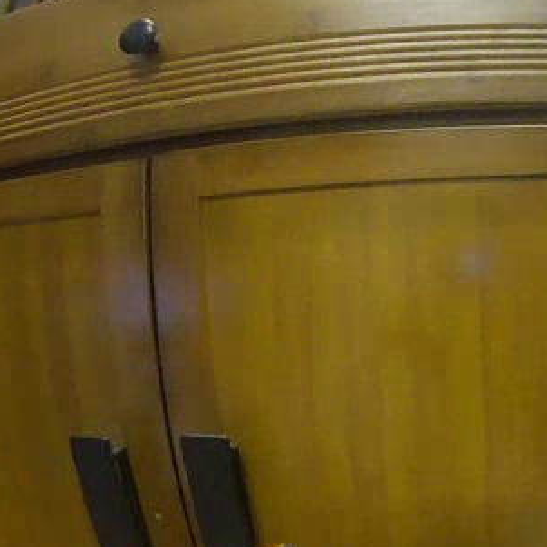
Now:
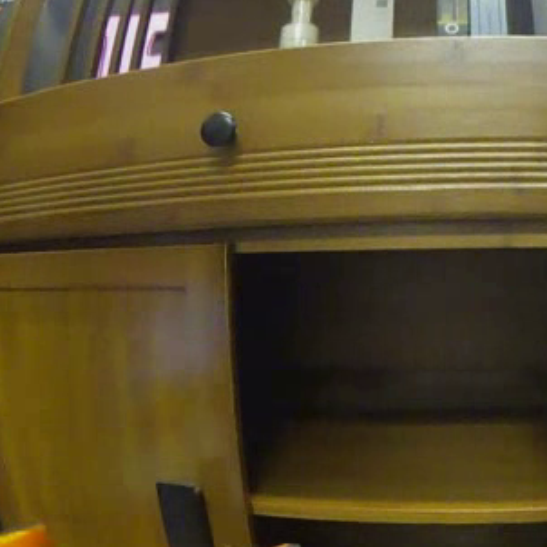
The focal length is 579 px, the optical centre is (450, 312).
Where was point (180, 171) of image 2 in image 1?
[99, 86]
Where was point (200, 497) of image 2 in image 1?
[121, 453]
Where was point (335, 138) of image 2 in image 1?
[266, 36]
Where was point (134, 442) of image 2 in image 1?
[51, 392]
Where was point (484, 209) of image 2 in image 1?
[433, 99]
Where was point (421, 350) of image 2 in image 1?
hidden
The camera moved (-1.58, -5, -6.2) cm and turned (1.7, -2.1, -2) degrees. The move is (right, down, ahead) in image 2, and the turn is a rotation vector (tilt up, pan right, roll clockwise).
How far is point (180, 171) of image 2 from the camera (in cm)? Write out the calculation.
In image 1: (99, 86)
Lens distortion: too large to triangulate
Estimated depth ≈ 37.6 cm
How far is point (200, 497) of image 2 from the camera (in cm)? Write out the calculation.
In image 1: (121, 453)
Lens distortion: too large to triangulate
Estimated depth ≈ 37.7 cm
